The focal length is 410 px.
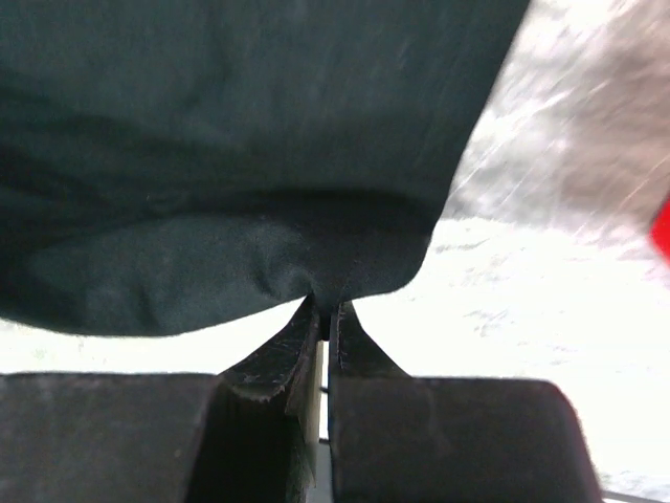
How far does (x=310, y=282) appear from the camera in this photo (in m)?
0.195

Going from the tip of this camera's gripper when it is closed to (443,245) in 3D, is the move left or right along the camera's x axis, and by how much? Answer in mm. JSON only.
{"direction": "right", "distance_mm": 57}

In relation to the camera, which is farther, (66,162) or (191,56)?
(66,162)

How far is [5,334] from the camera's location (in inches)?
11.32

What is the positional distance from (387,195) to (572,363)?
15.7 centimetres

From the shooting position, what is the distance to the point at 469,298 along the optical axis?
23.1cm

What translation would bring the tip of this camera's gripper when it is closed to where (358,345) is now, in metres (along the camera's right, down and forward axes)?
(0.009, 0.003, -0.056)

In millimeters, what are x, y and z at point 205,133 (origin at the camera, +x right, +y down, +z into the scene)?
(-65, -54, 193)

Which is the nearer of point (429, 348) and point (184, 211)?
point (184, 211)

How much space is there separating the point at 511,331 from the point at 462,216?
0.083 m

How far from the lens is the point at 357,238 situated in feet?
0.658

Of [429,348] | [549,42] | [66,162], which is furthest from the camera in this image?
[429,348]

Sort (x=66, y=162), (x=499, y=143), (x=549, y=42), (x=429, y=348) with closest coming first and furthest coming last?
(x=549, y=42), (x=499, y=143), (x=66, y=162), (x=429, y=348)

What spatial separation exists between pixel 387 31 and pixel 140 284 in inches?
7.16

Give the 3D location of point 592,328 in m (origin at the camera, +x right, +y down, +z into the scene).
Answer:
(0.142, 0.045, 0.232)

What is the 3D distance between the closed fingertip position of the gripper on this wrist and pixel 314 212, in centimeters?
6.7

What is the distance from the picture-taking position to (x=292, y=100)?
0.183m

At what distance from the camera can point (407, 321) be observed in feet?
0.801

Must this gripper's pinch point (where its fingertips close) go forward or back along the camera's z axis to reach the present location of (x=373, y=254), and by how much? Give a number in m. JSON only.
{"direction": "forward", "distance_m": 0.051}

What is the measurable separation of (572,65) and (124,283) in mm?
245

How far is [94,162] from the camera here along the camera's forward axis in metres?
0.204

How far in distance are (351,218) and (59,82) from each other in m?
0.148

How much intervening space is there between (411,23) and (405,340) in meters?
0.171

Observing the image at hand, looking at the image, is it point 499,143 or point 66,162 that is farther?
point 66,162

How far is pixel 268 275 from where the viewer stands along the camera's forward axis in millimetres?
211

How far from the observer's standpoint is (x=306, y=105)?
0.603 ft

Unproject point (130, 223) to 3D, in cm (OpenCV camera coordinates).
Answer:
(-11.4, -1.4, 22.0)
